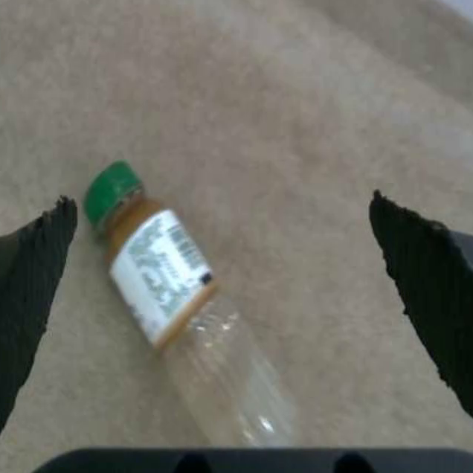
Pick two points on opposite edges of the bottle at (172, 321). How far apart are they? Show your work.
Physical size ≈ 5.0 cm
Edge pixels: (147, 337), (219, 294)
Size in the image = √((219 − 147)² + (337 − 294)²) = 84 px
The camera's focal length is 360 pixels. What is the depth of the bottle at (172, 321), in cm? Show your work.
Distance from the camera = focal length × physical size / size in the image = 360 × 5.0 / 84 = 21.4 cm
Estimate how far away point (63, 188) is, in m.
0.273
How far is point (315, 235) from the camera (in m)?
0.318
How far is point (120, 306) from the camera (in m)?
0.253
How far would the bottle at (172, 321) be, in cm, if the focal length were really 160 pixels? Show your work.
Distance from the camera = focal length × physical size / size in the image = 160 × 5.0 / 84 = 9.5 cm
